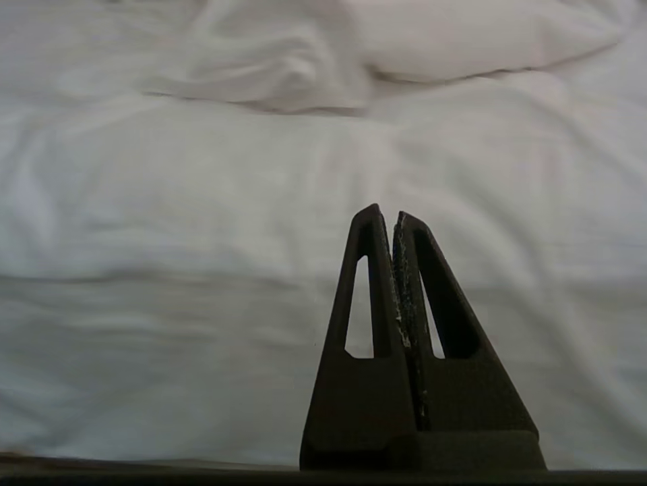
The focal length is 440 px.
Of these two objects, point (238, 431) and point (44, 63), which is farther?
point (44, 63)

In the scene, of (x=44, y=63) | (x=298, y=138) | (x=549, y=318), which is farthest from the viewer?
(x=44, y=63)

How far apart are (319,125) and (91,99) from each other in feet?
0.676

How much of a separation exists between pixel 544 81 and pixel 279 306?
1.038ft

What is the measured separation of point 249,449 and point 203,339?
0.125 m

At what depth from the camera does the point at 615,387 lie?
0.883 ft

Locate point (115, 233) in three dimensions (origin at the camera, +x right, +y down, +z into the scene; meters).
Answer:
(-0.138, -0.006, 0.304)

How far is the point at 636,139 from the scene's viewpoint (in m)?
0.297

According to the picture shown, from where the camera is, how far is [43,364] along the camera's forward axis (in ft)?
1.201

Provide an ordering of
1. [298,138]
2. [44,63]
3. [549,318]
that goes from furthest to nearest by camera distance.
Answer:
[44,63]
[298,138]
[549,318]

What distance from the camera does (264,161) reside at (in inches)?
12.35

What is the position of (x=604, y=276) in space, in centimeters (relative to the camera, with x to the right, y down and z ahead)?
(17.0, 2.0, 25.0)

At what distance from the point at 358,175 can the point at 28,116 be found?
0.283 metres

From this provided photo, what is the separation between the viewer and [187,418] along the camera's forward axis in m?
0.372

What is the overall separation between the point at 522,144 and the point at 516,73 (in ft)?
0.421

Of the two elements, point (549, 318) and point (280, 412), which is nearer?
point (549, 318)

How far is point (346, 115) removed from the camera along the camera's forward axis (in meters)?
0.345

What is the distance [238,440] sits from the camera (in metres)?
0.375

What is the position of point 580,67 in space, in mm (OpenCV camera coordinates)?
(253, -173, 410)

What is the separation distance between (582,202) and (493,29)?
0.599 feet

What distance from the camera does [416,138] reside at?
0.321 m

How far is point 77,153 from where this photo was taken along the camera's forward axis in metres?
0.335
